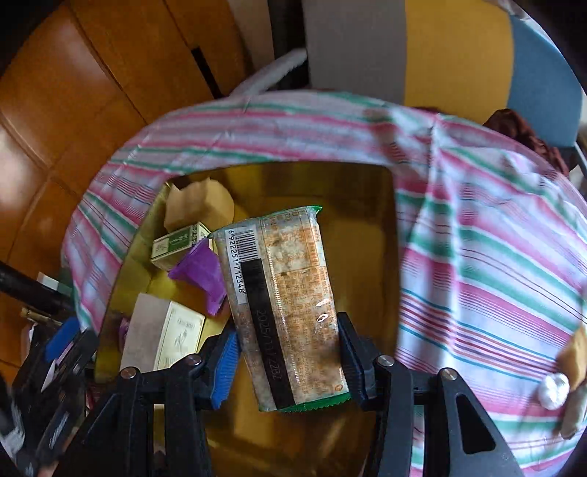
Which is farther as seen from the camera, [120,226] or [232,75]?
[232,75]

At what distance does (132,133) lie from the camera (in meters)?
0.614

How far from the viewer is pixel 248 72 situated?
940 mm

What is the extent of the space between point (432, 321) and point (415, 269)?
0.049 metres

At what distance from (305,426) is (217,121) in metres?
0.504

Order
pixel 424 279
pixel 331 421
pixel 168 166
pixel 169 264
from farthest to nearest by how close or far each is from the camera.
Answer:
pixel 168 166
pixel 169 264
pixel 424 279
pixel 331 421

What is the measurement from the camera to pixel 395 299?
0.132 m

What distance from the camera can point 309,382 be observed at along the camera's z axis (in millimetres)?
96

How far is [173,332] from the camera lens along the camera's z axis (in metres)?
0.165

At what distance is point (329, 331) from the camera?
0.098 m

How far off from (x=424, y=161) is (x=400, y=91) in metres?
0.612

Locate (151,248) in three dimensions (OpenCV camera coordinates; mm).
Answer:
(-173, -10, 249)

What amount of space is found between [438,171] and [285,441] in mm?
314

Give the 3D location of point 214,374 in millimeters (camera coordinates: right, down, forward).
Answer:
(-26, 42, 69)

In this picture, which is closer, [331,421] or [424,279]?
[331,421]

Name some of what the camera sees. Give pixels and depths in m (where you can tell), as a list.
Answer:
- tray (367,205): 0.219 m
- long snack pack (282,286): 0.099 m
- white ball (554,390)

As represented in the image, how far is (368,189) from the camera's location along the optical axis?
0.203m

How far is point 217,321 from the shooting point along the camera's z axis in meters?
0.209
